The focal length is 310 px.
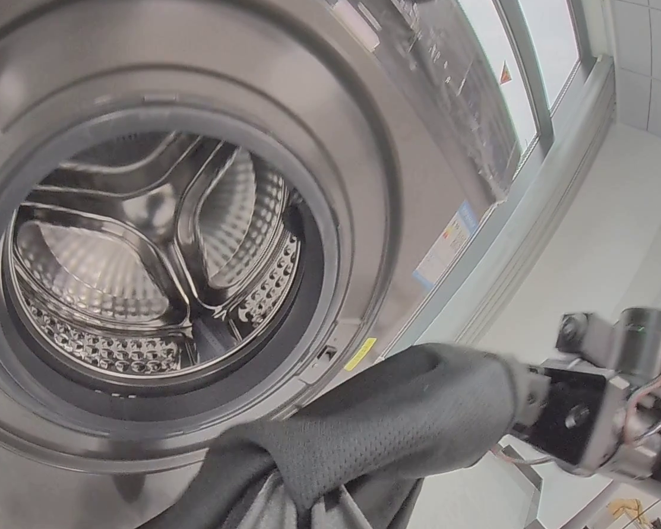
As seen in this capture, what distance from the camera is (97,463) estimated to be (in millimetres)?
237

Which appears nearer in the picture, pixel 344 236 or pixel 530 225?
pixel 344 236

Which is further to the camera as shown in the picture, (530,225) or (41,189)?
(530,225)

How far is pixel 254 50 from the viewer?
0.18m

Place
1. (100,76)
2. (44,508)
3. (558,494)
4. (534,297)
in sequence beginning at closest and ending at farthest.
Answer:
(100,76), (44,508), (558,494), (534,297)

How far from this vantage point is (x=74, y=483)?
0.730 ft

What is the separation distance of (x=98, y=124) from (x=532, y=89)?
2208mm

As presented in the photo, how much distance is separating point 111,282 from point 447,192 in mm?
517

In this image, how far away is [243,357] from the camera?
36.6 centimetres

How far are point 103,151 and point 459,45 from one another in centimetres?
44.9

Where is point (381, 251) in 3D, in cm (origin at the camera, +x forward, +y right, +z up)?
(32.5, 5.4, 1.4)

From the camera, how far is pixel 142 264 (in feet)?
1.52

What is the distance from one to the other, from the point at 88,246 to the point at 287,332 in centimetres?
35.5

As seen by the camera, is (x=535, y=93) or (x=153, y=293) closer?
(x=153, y=293)

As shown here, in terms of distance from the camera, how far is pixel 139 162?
0.39m

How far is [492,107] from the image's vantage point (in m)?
0.30

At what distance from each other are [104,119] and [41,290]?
409 mm

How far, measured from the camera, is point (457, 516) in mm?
947

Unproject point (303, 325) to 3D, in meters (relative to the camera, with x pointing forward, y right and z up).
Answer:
(0.326, -0.029, -0.065)

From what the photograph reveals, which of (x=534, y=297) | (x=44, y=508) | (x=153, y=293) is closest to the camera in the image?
(x=44, y=508)

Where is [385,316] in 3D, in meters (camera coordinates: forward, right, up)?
(0.377, 0.069, -0.064)

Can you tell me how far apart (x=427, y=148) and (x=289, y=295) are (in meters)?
0.22

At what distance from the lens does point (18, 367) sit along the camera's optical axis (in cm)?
16.3
